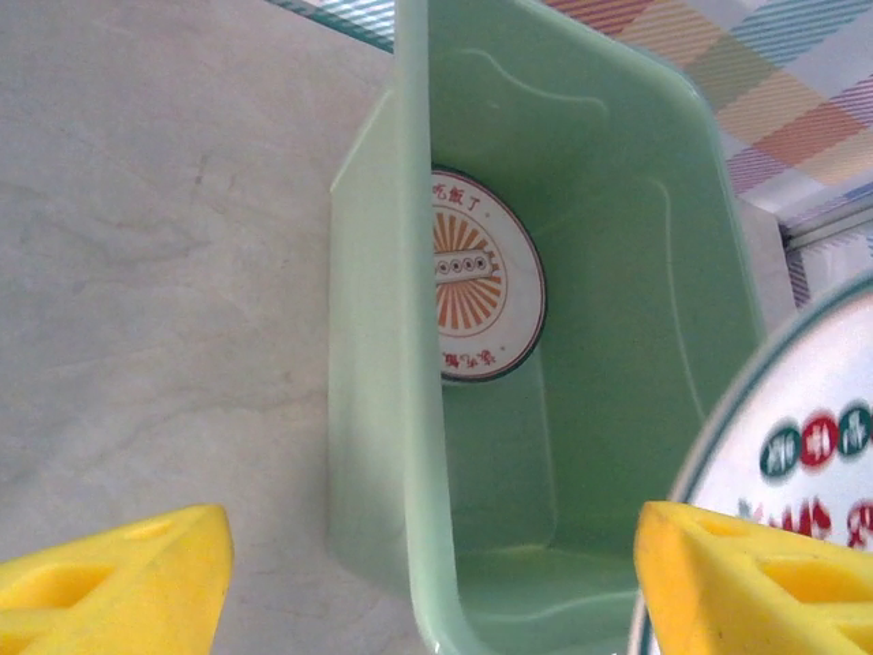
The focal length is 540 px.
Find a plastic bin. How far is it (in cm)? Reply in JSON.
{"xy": [486, 501], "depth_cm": 42.7}
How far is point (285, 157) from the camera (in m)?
0.425
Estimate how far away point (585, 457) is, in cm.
46.1
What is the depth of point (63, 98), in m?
0.355
